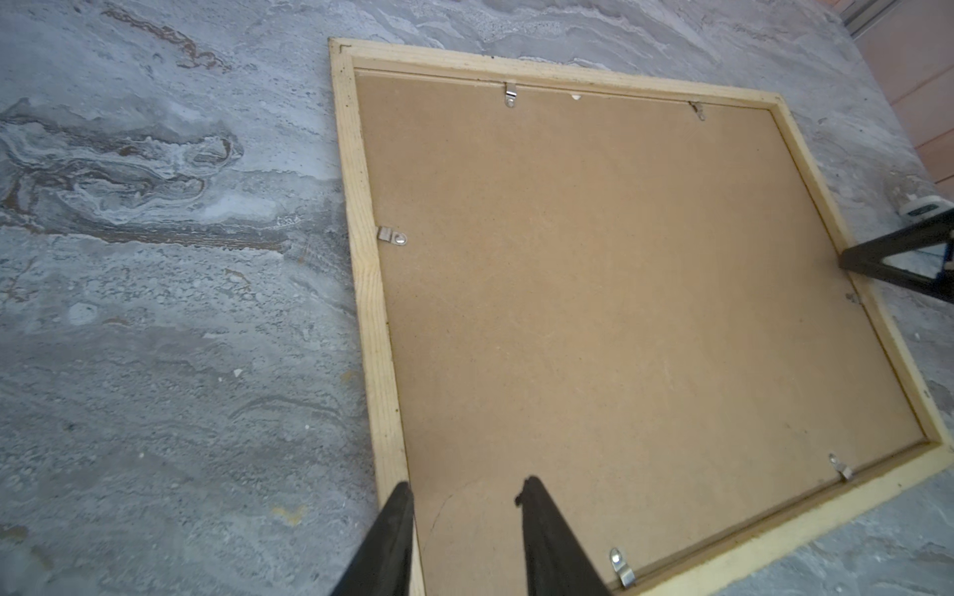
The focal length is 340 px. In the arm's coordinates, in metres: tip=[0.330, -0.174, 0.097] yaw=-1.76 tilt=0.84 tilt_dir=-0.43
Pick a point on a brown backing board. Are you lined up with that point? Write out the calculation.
Brown backing board: pixel (634, 448)
Going straight down, the gripper lands at: (423, 474)
Gap right in the picture ≈ 0.122 m
Gap up in the picture ≈ 0.009 m
Picture right, in the arm's axes = (cos(yaw), sin(yaw)) = (cos(-1.76), sin(-1.76)) = (-0.188, -0.982)
Picture up, in the arm's axes = (-sin(yaw), cos(yaw)) = (0.982, -0.188)
Move = gap right × picture right + gap up × picture up = 0.122 × (-0.188, -0.982) + 0.009 × (0.982, -0.188) = (-0.014, -0.121) m
Target = tip + move = (0.330, -0.174) + (-0.014, -0.121) = (0.316, -0.295) m
Distance to move = √((-0.014)² + (-0.121)²) = 0.122 m
Lined up (within 0.02 m)? 0.122 ≥ 0.02, so no
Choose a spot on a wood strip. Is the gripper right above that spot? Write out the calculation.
Wood strip: pixel (362, 228)
Going straight down, the gripper lands at: (423, 474)
Gap right in the picture ≈ -0.039 m
Gap up in the picture ≈ 0.116 m
Picture right, in the arm's axes = (cos(yaw), sin(yaw)) = (cos(-1.76), sin(-1.76)) = (-0.188, -0.982)
Picture up, in the arm's axes = (-sin(yaw), cos(yaw)) = (0.982, -0.188)
Move = gap right × picture right + gap up × picture up = -0.039 × (-0.188, -0.982) + 0.116 × (0.982, -0.188) = (0.121, 0.016) m
Target = tip + move = (0.330, -0.174) + (0.121, 0.016) = (0.451, -0.158) m
Distance to move = √(0.121² + 0.016²) = 0.122 m
Lined up (within 0.02 m)? 0.122 ≥ 0.02, so no
